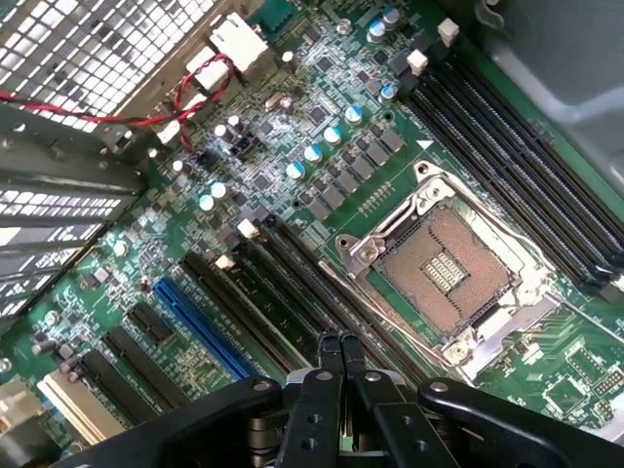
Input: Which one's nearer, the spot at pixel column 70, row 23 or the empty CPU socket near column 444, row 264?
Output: spot at pixel column 70, row 23
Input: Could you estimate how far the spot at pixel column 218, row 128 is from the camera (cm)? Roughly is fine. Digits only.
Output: 19
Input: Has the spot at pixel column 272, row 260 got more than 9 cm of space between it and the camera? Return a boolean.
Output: True
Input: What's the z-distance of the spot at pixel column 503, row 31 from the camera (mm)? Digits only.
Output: 178
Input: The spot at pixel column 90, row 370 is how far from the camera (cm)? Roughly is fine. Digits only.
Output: 21
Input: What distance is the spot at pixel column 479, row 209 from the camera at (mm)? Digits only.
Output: 199
